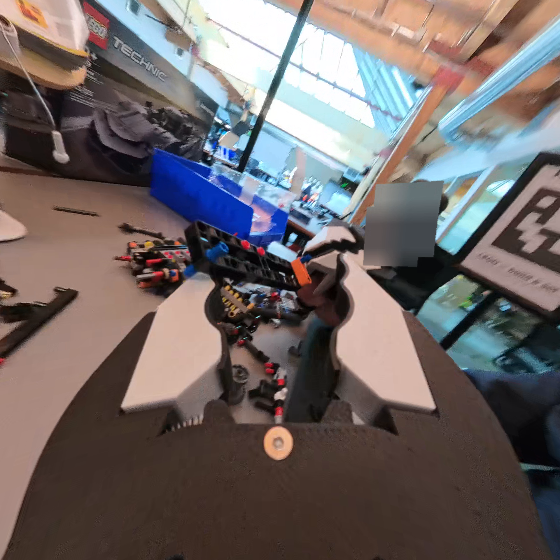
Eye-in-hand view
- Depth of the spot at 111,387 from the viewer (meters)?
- Around 0.064 meters
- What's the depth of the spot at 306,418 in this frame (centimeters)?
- Around 20.3 centimeters
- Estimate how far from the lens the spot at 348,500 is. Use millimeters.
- Around 42 millimeters
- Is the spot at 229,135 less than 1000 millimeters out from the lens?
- Nope
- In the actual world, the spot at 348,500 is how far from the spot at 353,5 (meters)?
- Around 5.077 meters
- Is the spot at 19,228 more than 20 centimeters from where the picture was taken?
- Yep
